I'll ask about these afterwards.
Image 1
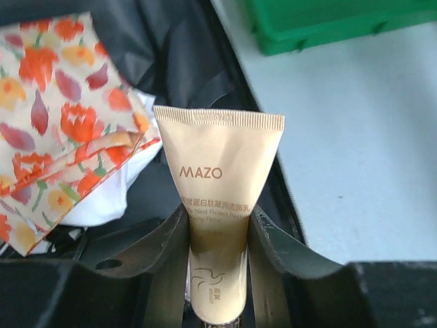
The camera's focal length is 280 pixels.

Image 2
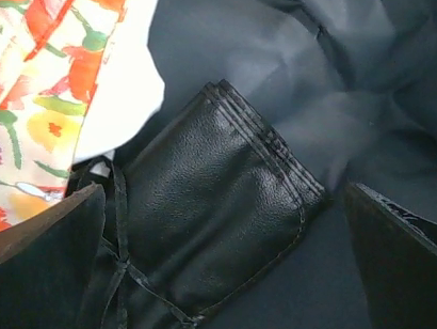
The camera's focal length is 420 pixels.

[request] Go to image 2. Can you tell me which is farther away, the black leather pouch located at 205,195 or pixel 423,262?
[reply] The black leather pouch located at 205,195 is the more distant one.
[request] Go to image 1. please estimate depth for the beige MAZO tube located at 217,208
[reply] 12.8 cm or so.
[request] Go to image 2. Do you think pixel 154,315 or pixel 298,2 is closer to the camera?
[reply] Pixel 298,2 is closer.
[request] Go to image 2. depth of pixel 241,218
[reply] Roughly 26.5 cm.
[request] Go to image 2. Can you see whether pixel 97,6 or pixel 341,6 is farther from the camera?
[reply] It would be pixel 341,6.
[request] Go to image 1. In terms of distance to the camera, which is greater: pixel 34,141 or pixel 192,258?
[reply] Pixel 34,141, it's more distant.
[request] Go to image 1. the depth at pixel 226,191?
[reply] Roughly 12.5 cm from the viewpoint.
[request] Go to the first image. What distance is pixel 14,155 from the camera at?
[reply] 25.3 cm from the camera.
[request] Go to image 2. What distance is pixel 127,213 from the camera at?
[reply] Pixel 127,213 sits about 24.9 cm away.
